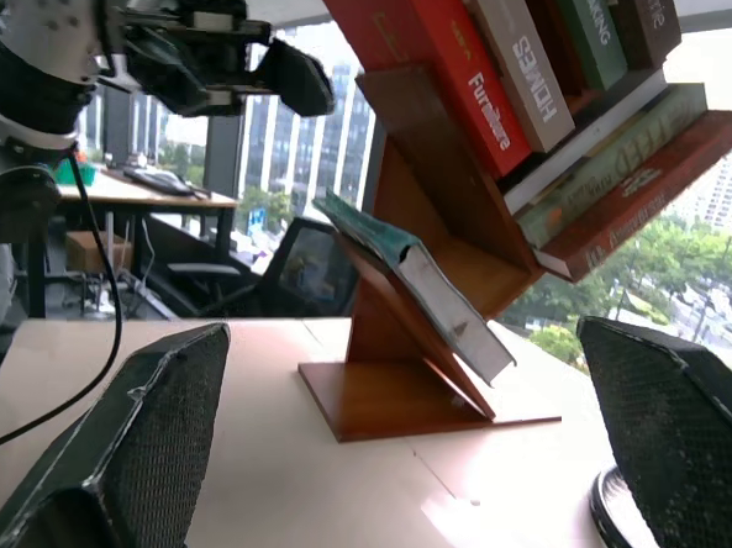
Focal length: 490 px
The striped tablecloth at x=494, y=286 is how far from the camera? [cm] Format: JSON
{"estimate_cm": null}
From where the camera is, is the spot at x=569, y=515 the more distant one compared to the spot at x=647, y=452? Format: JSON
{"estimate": true}
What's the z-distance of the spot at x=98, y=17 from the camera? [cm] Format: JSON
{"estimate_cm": 27.7}
